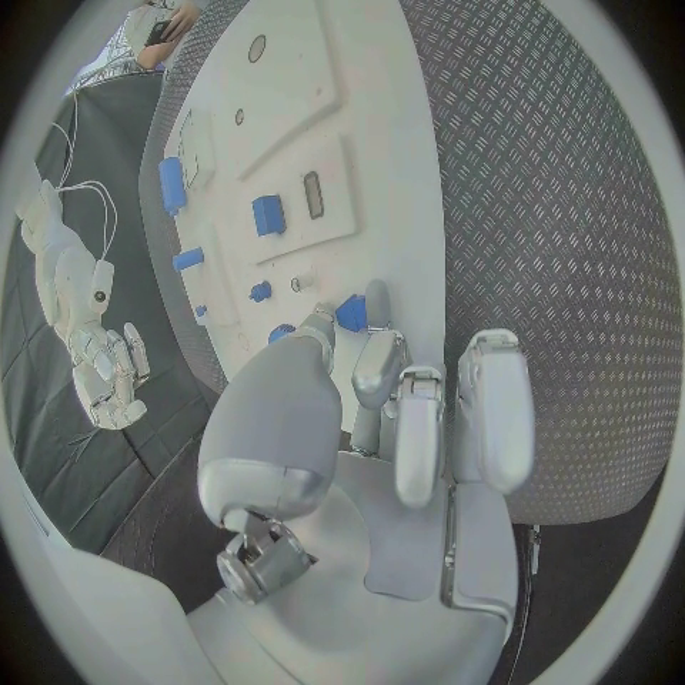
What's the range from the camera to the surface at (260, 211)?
4.5 in
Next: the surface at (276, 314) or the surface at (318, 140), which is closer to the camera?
the surface at (318, 140)
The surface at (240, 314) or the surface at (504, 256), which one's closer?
the surface at (504, 256)
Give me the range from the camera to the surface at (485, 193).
3.0 in
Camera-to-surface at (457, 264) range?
3.9 in
